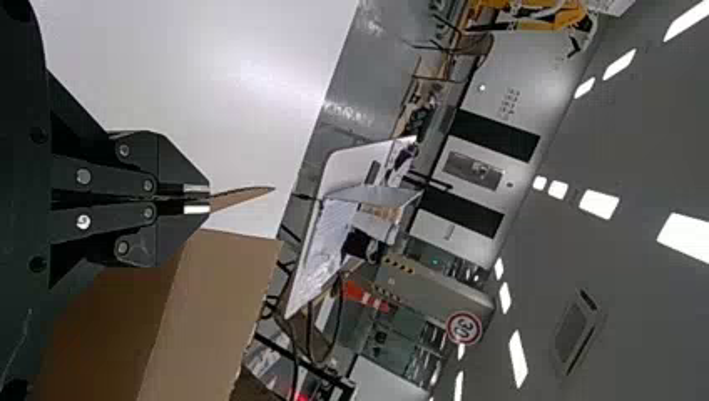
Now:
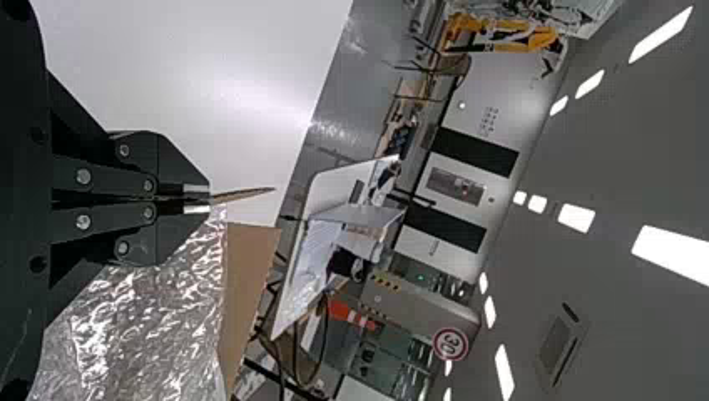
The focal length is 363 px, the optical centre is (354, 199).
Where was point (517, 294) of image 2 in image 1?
[533, 281]
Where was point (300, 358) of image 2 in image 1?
[313, 338]
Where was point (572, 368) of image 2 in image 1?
[588, 356]
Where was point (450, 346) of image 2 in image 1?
[464, 330]
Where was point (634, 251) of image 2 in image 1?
[659, 239]
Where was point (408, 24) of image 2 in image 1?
[429, 1]
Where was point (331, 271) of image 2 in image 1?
[346, 252]
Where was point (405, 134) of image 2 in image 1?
[423, 116]
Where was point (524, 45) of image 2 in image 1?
[549, 24]
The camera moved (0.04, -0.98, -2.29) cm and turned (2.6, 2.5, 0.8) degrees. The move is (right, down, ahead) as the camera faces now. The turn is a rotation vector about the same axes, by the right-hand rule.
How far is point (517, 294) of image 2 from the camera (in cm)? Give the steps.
Match in image 1: (533, 281)
Lens distortion: small
Without the rotation = (533, 281) rotated by (-2.6, -2.5, -0.8) degrees = (517, 294)
Disparity in x = 517 − 517 = 0 px, too small to triangulate
Depth by eye ≈ 589.9 cm
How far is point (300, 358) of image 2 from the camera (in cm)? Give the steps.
Match in image 1: (313, 338)
Lens distortion: small
Without the rotation = (313, 338) rotated by (-2.6, -2.5, -0.8) degrees = (298, 359)
Disparity in x = 298 − 300 = -2 px, too small to triangulate
Depth by eye ≈ 206.8 cm
